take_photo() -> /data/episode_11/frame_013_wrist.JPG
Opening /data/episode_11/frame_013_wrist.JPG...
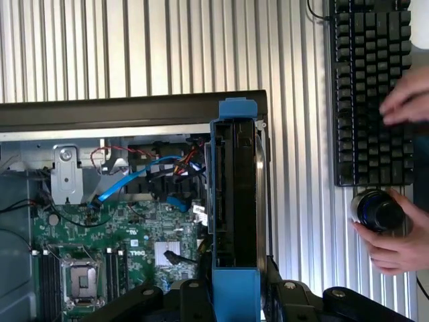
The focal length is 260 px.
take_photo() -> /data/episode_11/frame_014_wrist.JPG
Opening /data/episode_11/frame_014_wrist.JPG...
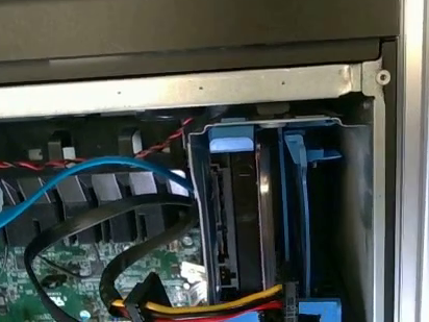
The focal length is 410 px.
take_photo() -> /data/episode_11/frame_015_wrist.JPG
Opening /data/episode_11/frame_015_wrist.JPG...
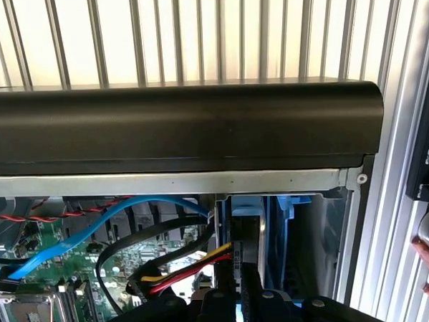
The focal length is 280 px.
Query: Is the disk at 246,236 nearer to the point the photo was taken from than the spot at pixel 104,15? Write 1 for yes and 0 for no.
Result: 1
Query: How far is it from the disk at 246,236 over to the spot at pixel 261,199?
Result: 27 mm
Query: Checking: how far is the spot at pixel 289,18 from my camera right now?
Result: 267 mm
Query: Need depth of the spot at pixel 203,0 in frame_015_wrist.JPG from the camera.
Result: 262 mm
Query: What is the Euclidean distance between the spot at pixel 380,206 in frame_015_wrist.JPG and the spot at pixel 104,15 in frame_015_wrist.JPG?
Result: 360 mm
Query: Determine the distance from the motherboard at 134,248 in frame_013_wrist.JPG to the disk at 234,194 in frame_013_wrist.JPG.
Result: 405 mm
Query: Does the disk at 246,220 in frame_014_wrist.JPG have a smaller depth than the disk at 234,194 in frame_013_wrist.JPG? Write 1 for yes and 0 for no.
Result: 0
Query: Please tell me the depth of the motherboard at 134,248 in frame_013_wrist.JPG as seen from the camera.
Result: 469 mm
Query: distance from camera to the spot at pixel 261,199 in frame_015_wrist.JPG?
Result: 152 mm
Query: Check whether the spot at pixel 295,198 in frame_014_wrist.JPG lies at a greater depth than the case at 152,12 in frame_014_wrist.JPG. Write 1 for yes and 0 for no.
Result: 1
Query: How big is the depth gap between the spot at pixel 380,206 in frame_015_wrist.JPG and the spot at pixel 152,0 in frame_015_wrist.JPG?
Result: 65 mm
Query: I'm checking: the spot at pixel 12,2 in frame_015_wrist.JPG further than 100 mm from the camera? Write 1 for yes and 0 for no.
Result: 1
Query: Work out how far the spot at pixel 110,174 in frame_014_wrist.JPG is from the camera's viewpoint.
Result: 223 mm
